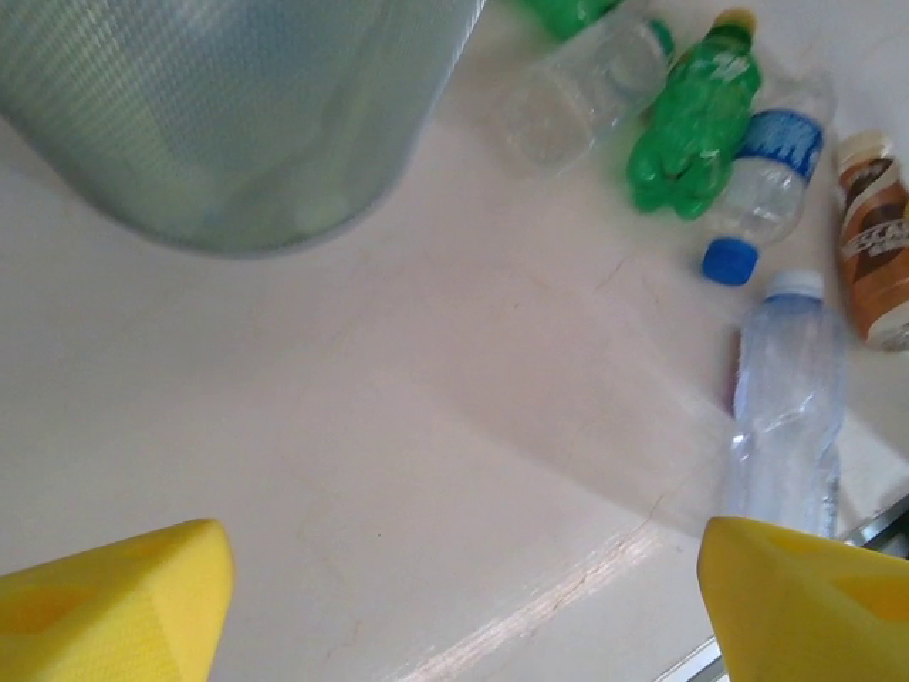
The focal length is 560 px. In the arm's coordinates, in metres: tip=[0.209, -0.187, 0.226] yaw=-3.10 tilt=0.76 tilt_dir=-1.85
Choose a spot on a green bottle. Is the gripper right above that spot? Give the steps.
Green bottle: pixel (679, 164)
Going straight down, the gripper lands at: (352, 511)
Error right in the image ≈ 0.180 m
Error up in the image ≈ 0.195 m
Image right, in the arm's axes = (cos(yaw), sin(yaw)) = (cos(-3.10), sin(-3.10)) = (-0.999, -0.042)
Image up, in the arm's axes = (-sin(yaw), cos(yaw)) = (0.042, -0.999)
Move = error right * image right + error up * image up = 0.180 * (-0.999, -0.042) + 0.195 * (0.042, -0.999) = (-0.172, -0.202) m
New position = tip + move = (0.209, -0.187) + (-0.172, -0.202) = (0.037, -0.389) m
Length of the move = sqrt((-0.172)^2 + (-0.202)^2) = 0.265 m
Lined up (within 0.02 m)? 0.265 >= 0.02, so no
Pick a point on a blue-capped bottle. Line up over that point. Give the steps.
Blue-capped bottle: pixel (756, 213)
Going straight down, the gripper lands at: (352, 511)
Error right in the image ≈ 0.236 m
Error up in the image ≈ 0.172 m
Image right, in the arm's axes = (cos(yaw), sin(yaw)) = (cos(-3.10), sin(-3.10)) = (-0.999, -0.042)
Image up, in the arm's axes = (-sin(yaw), cos(yaw)) = (0.042, -0.999)
Move = error right * image right + error up * image up = 0.236 * (-0.999, -0.042) + 0.172 * (0.042, -0.999) = (-0.229, -0.182) m
New position = tip + move = (0.209, -0.187) + (-0.229, -0.182) = (-0.020, -0.369) m
Length of the move = sqrt((-0.229)^2 + (-0.182)^2) = 0.293 m
Lined up before moving (within 0.02 m)? 0.293 >= 0.02, so no
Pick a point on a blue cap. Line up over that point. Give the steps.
Blue cap: pixel (730, 259)
Going straight down, the gripper lands at: (352, 511)
Error right in the image ≈ 0.222 m
Error up in the image ≈ 0.145 m
Image right, in the arm's axes = (cos(yaw), sin(yaw)) = (cos(-3.10), sin(-3.10)) = (-0.999, -0.042)
Image up, in the arm's axes = (-sin(yaw), cos(yaw)) = (0.042, -0.999)
Move = error right * image right + error up * image up = 0.222 * (-0.999, -0.042) + 0.145 * (0.042, -0.999) = (-0.216, -0.154) m
New position = tip + move = (0.209, -0.187) + (-0.216, -0.154) = (-0.007, -0.341) m
Length of the move = sqrt((-0.216)^2 + (-0.154)^2) = 0.265 m
Lined up before moving (within 0.02 m)? 0.265 >= 0.02, so no
